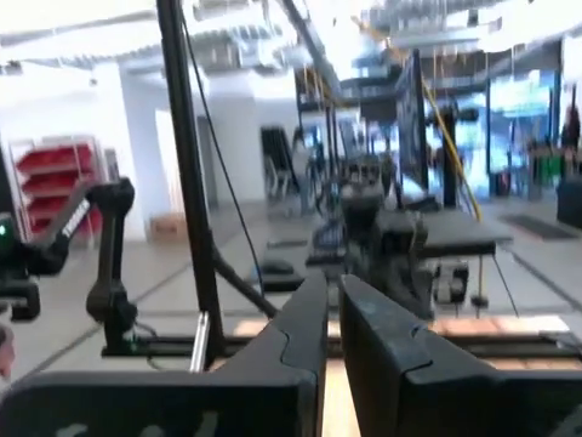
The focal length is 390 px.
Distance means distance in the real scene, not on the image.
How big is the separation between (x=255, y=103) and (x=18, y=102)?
3272mm

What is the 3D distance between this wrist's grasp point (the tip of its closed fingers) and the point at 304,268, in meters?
1.123

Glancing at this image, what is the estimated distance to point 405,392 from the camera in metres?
0.063

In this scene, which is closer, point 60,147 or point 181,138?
point 181,138

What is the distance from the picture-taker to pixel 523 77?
5.431 meters

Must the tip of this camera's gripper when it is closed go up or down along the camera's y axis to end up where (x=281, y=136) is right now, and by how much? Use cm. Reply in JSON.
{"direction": "up", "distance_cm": 120.8}

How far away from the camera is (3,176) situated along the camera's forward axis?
5.548m

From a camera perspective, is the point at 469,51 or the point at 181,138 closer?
the point at 181,138

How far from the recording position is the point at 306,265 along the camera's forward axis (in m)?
1.253

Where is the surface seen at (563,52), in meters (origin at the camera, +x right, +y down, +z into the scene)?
(3.740, -2.271, 5.266)

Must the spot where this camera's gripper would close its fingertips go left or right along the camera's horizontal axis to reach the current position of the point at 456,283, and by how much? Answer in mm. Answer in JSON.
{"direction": "right", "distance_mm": 192}

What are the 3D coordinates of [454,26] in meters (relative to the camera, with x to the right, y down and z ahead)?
(2.184, -2.568, 5.183)

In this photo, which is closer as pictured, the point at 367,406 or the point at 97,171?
the point at 367,406

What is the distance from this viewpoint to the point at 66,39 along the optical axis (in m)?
5.144

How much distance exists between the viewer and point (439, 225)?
130.5 centimetres

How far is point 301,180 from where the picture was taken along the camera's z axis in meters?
5.757

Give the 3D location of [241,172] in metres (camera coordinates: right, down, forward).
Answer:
(-0.735, -0.682, 5.955)

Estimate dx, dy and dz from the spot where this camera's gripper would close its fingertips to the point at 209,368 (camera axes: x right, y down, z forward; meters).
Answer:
(-0.187, 0.299, 0.726)

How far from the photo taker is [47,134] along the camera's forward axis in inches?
221.92

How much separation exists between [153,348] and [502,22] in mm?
6002

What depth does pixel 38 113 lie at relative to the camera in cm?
557.1

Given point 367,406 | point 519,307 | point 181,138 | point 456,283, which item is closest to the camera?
point 367,406

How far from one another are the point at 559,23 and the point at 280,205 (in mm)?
4489

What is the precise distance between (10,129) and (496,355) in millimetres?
6629

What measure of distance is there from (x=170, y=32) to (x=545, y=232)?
5.393m

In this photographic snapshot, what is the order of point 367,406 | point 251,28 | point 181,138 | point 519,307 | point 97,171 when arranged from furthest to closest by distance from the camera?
point 97,171, point 251,28, point 519,307, point 181,138, point 367,406

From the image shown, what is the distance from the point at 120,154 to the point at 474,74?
17.065 ft
